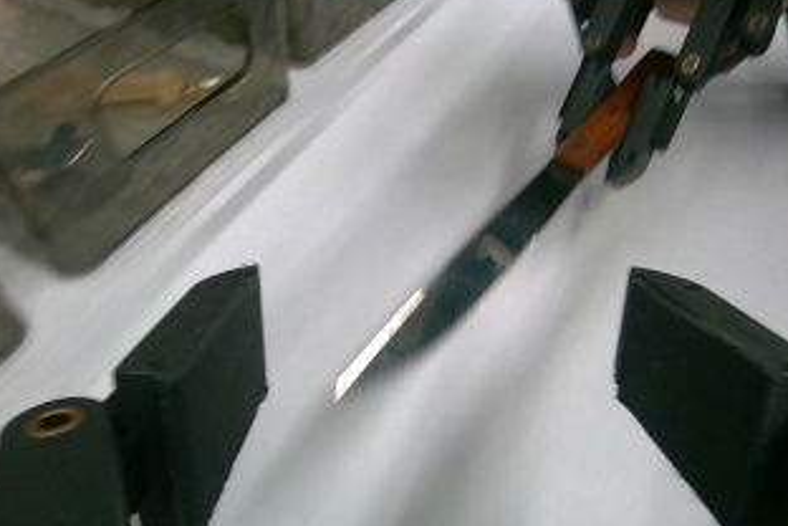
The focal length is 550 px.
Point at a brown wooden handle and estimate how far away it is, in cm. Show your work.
Location: (597, 135)
Opposite edges: (567, 169), (669, 57)
Span in pixels = sqrt((669 - 567)**2 + (169 - 57)**2) = 151 px
True span ~ 5.4 cm
Distance = focal length * true span / span in pixels = 550 * 5.4 / 151 = 19.7 cm
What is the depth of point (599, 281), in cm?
21.9
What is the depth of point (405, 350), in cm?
19.1
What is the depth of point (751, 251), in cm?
23.5
